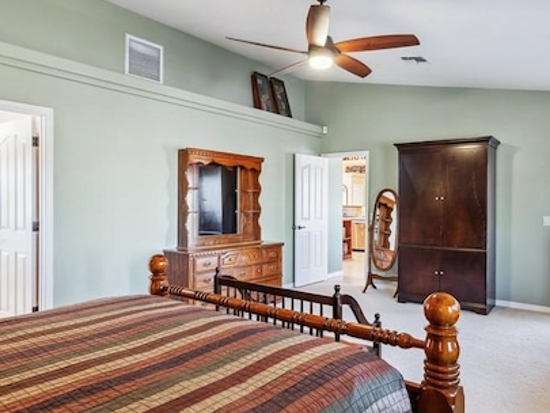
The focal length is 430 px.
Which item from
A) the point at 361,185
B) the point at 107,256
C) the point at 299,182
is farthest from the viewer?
the point at 361,185

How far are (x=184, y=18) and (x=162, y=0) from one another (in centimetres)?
43

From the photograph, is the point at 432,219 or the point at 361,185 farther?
the point at 361,185

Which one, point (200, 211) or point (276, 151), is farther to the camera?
point (276, 151)

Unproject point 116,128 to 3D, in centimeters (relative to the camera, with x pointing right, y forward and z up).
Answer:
(-155, 434, 77)

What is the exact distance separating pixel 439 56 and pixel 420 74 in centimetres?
88

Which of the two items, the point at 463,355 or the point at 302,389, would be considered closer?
the point at 302,389

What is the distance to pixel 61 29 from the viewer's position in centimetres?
400

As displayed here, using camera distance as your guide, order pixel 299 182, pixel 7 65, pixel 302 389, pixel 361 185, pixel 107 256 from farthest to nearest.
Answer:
1. pixel 361 185
2. pixel 299 182
3. pixel 107 256
4. pixel 7 65
5. pixel 302 389

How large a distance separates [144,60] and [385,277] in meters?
4.22

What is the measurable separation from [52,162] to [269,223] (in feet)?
9.75

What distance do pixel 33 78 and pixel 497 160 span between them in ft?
16.7

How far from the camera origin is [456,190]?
16.8 feet

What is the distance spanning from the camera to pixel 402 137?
606 centimetres

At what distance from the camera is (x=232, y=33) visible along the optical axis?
476 cm

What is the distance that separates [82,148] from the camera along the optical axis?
4092mm

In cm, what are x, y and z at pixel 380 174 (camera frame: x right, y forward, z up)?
(158, 633, 48)

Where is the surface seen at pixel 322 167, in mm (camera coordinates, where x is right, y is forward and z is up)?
(761, 6781, 612)

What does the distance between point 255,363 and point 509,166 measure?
4.95 m

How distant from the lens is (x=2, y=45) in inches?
138

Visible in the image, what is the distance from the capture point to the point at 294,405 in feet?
3.78

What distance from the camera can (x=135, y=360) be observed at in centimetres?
145

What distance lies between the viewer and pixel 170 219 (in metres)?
4.87
